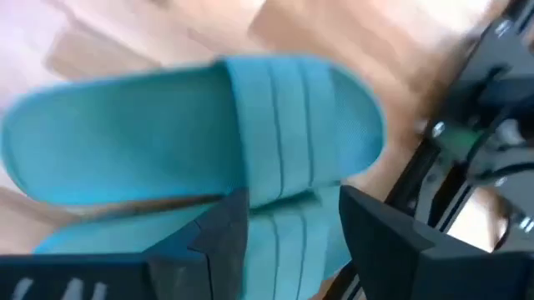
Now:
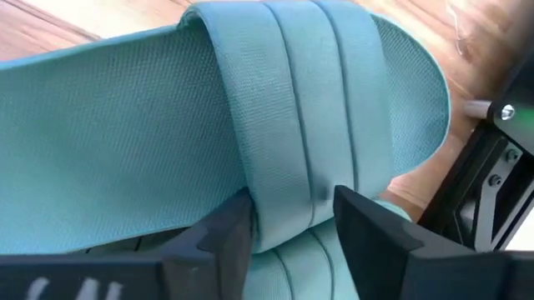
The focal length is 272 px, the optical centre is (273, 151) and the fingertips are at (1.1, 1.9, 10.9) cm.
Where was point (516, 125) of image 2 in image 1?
[450, 139]
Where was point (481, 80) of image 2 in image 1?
[425, 106]
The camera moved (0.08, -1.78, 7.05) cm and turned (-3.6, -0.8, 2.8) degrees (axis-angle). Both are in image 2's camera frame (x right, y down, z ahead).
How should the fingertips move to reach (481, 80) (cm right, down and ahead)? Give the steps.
Match in image 1: (425, 106)
Lens distortion: small
Without the rotation = (425, 106) rotated by (3.6, 0.8, -2.8) degrees = (429, 80)
Disparity in x = 429 − 481 = -52 px
Pixels from centre = 429 − 273 = 156 px
Depth = (focal length × move right − pixels from centre × move ahead) ÷ disparity = (272 × 0.08 − 156 × 7.05) ÷ (-52) = (21.76 − 1099.8) ÷ (-52) = -1078.04 ÷ (-52) = 20.7 cm
Right of the camera ≈ 16.0 cm
Down from the camera ≈ -5.5 cm
From the fingertips = (right, down, depth) − fingertips = (16.0, -5.5, 20.7) − (1.1, 1.9, 10.9) = (14.9, -7.4, 9.8) cm
Would closing now pinch that exact spot? no
